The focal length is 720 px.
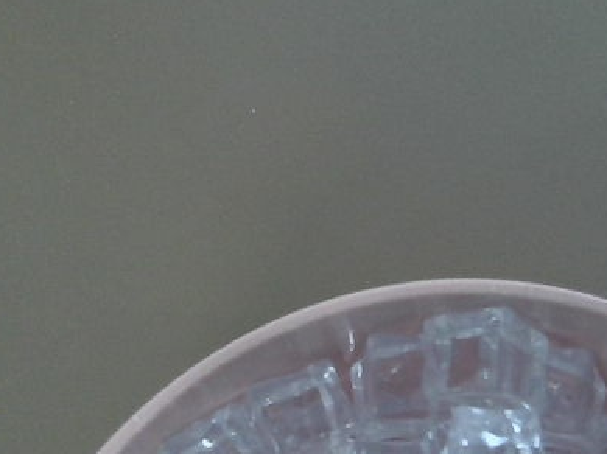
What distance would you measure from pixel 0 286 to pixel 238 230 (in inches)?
3.59

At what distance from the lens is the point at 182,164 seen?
0.295 metres

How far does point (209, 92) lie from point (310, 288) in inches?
3.60

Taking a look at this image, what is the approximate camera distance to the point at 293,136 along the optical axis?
299 mm

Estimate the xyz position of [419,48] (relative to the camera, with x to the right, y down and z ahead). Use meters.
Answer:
(0.050, -0.076, 0.311)

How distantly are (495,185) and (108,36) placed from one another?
17.1 cm

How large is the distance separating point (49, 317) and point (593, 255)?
0.704ft

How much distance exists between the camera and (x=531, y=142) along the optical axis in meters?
0.300

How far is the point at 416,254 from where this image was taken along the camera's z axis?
0.940 feet

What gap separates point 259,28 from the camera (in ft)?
1.023

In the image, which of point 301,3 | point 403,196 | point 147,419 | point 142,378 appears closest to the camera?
point 147,419

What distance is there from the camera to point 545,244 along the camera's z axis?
28.8 cm

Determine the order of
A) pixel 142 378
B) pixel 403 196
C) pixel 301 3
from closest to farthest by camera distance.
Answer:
pixel 142 378, pixel 403 196, pixel 301 3

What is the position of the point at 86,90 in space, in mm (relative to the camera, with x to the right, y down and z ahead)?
(-87, -55, 303)

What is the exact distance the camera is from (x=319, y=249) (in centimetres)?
28.7

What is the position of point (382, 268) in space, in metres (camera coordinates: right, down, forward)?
(0.031, 0.016, 0.285)

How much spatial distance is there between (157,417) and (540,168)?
0.600 feet

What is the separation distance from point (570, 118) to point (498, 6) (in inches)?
2.32

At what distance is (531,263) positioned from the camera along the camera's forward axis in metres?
0.286

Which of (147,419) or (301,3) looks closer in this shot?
(147,419)

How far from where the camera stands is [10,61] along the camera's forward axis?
30.6 centimetres

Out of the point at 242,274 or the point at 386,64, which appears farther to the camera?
the point at 386,64
